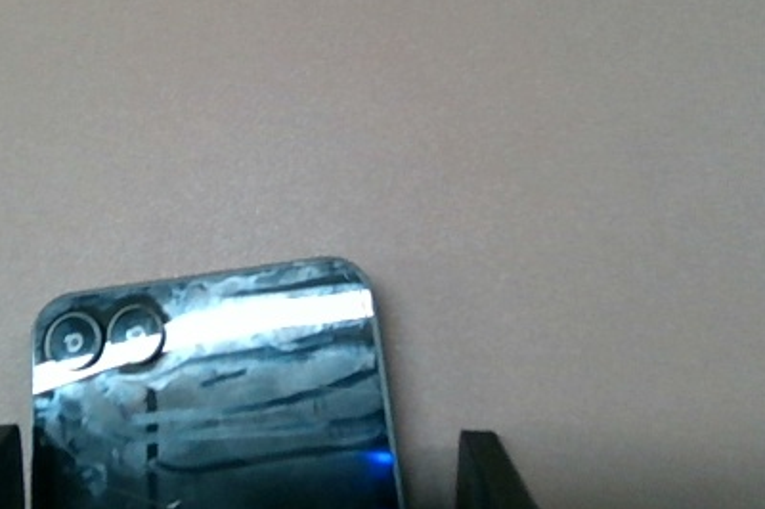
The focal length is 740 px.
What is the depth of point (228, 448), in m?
0.145
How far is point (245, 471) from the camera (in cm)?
14.3
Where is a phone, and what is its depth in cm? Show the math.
Pixel: (217, 483)
Edge pixels: (33, 446), (394, 446)
Size in pixels = 394 - 33 = 361 px
Physical size: about 7.2 cm
Distance = focal length * physical size / size in pixels = 740 * 7.2 / 361 = 14.8 cm
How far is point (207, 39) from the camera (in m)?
0.189
